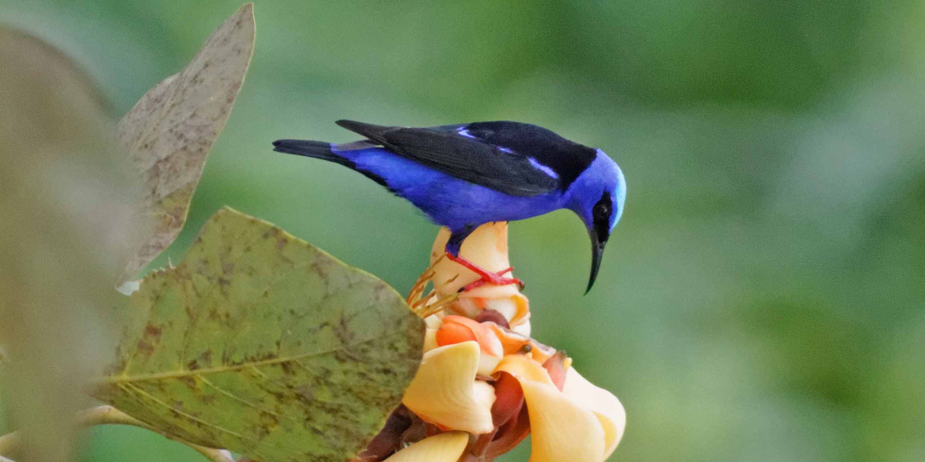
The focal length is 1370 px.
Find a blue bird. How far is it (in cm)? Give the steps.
Position in the image: (484, 175)
Opposite edges: (273, 142), (623, 200)
Apparent size = √((623 - 273)² + (200 - 142)²) = 355 px
True size ≈ 9.3 cm
Depth = focal length × true size / apparent size = 1370 × 9.3 / 355 = 35.9 cm
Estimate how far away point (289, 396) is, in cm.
21.2
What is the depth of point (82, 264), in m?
0.183
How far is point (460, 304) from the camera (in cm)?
24.9
